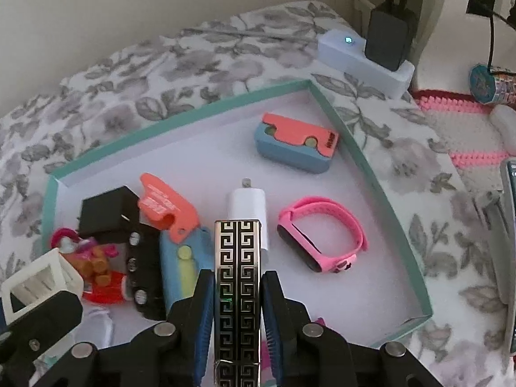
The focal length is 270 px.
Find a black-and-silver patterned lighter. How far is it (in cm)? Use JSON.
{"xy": [236, 292], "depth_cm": 11.3}
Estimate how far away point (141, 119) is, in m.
0.295
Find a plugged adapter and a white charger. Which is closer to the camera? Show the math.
Plugged adapter: at (389, 36), depth ~ 19.8 cm
White charger: at (247, 203), depth ~ 17.6 cm
Compare the depths: 17.6 < 19.8
Answer: white charger
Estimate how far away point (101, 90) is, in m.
0.348
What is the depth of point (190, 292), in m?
0.182
